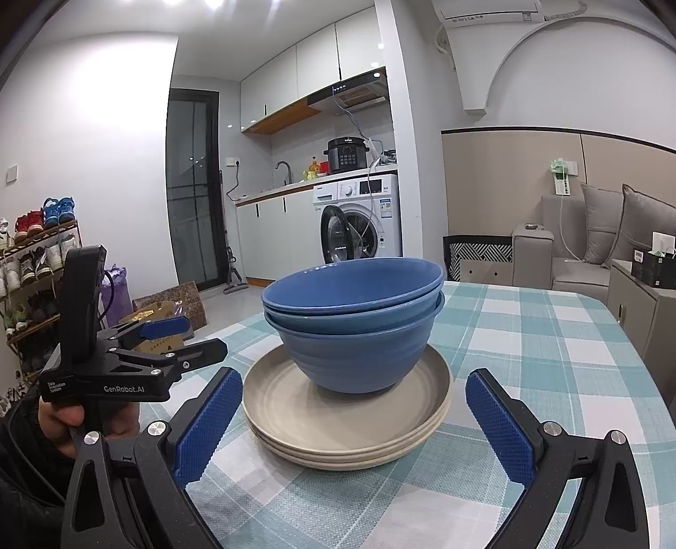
- From point (227,449), how far is point (306,63)? Give it in cm.
= 261
- Depth estimate for point (545,174), please. Give it in cm.
= 131
- Does point (474,274) sit beyond the 100 cm mark from the camera? True or false?
= True.
- Need the farther of point (227,449) and point (428,255) from the camera.
= point (428,255)
